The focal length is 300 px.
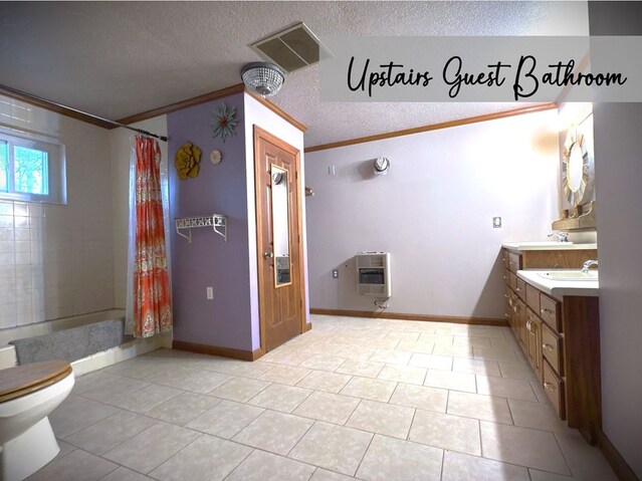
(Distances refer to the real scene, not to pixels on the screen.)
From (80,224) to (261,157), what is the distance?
1972mm

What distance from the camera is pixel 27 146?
2713 millimetres

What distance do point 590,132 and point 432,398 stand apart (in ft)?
7.56

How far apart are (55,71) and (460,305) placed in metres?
4.31

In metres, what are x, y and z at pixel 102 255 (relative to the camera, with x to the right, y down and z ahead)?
(-2.31, 0.16, 3.20)

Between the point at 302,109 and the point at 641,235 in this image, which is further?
the point at 302,109

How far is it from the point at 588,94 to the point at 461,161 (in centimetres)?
121

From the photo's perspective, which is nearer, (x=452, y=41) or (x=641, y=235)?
(x=641, y=235)

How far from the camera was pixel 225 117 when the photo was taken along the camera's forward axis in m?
2.62

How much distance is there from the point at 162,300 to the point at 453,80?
10.7ft

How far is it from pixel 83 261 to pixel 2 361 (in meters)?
1.18

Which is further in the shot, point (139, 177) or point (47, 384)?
point (139, 177)

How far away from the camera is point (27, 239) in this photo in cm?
264

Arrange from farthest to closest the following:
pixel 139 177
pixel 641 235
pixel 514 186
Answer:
pixel 514 186 > pixel 139 177 > pixel 641 235

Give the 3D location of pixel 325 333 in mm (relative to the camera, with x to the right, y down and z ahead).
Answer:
(44, 1026, 3305)

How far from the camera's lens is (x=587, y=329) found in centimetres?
140

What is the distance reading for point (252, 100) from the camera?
2.68m

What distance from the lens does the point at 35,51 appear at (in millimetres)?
1991

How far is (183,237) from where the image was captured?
9.34ft

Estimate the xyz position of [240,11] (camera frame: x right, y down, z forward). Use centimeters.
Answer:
(-46, -131, 172)

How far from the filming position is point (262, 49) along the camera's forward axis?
2.05 m

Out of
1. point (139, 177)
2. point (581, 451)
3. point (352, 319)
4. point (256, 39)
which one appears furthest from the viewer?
point (352, 319)

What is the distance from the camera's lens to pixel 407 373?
224 centimetres
